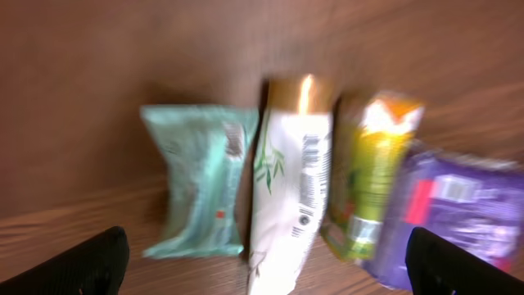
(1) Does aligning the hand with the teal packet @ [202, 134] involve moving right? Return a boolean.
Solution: False
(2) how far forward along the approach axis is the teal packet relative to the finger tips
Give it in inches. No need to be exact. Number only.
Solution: 4
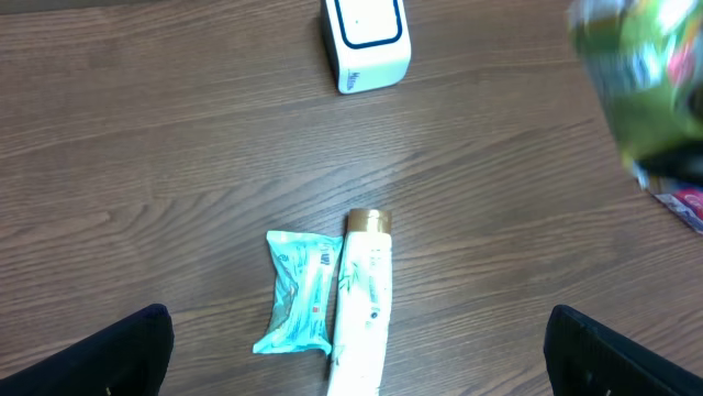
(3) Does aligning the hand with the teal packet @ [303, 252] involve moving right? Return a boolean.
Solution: False
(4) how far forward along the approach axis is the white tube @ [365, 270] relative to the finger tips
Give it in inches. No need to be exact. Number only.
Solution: 9
